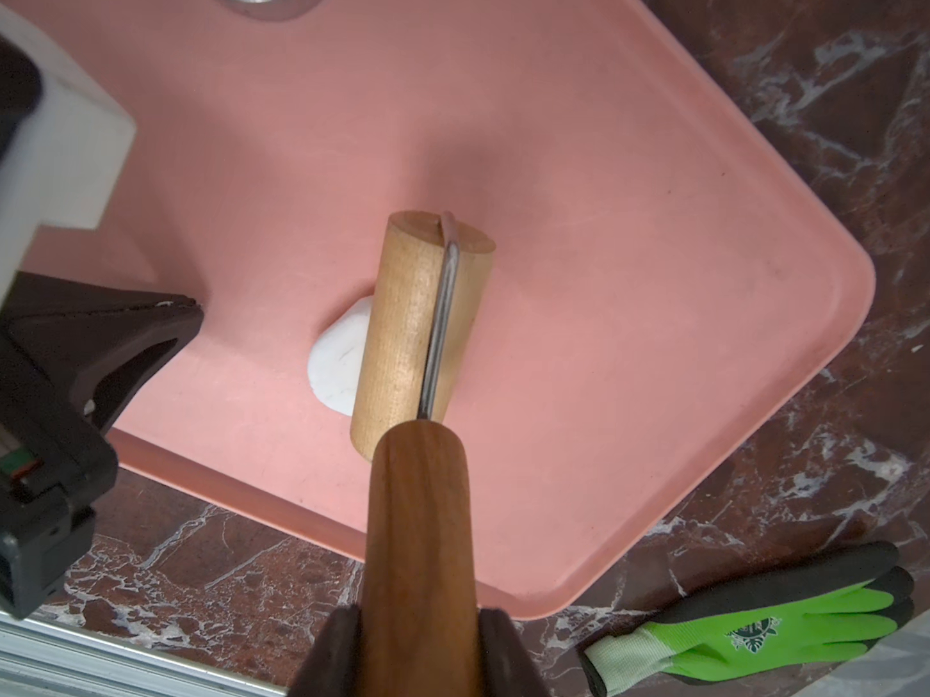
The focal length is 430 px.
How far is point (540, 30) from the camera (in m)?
0.160
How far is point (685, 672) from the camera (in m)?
0.342
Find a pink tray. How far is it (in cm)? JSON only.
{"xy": [529, 111], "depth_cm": 17.1}
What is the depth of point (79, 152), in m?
0.082
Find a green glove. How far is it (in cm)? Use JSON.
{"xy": [811, 612], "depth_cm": 31.2}
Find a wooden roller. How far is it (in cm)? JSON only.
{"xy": [410, 265], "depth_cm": 14.3}
